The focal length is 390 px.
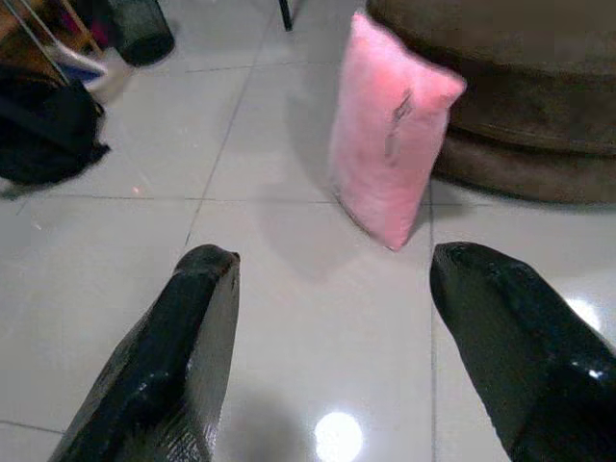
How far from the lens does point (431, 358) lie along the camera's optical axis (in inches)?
26.63

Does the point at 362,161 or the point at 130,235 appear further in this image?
the point at 130,235

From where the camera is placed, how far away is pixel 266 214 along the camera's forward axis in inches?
36.49

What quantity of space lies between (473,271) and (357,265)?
2.409 feet

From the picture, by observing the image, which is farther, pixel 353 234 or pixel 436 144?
pixel 353 234

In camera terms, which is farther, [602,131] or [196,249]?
[602,131]

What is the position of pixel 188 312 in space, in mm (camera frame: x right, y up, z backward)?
(-20, -14, -65)

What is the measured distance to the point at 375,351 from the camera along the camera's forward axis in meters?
0.701

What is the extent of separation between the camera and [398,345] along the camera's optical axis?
0.700 metres

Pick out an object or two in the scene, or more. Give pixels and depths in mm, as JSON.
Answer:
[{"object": "pink pillow", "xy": [393, 160], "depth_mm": 662}]

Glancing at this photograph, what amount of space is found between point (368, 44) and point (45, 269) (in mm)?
901

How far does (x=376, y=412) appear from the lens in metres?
0.646

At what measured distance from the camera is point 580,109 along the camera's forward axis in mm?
578

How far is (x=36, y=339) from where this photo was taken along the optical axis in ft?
2.807

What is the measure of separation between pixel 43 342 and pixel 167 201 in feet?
1.358

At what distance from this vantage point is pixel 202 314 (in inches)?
2.62

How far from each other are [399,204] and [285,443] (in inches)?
18.10

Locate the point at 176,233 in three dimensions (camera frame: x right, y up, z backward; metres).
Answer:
(-0.316, -0.014, -0.946)
